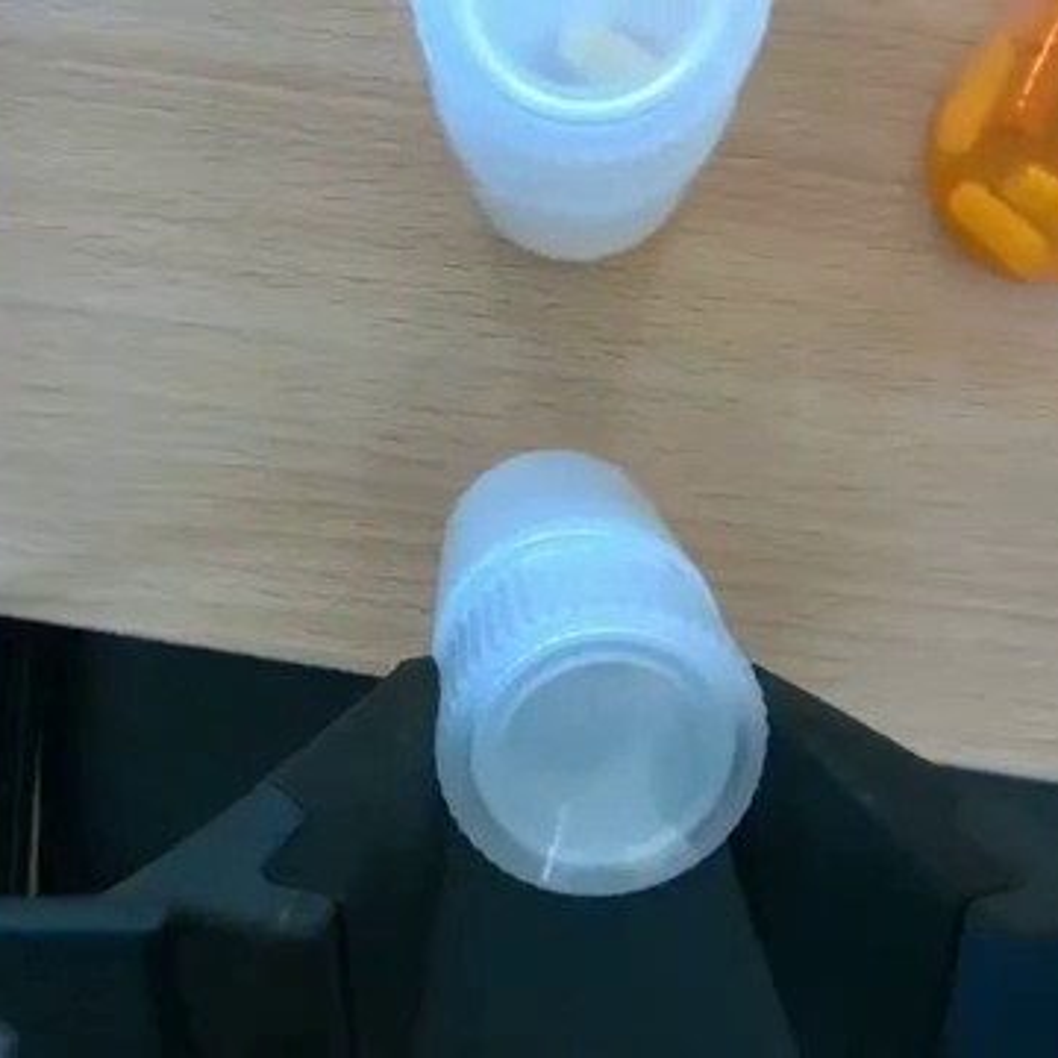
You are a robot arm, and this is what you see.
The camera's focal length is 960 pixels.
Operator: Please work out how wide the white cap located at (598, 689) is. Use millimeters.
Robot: 29 mm.
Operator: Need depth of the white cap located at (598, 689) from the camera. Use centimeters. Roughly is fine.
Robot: 9 cm.
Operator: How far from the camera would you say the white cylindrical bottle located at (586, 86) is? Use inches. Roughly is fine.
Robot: 3 in.
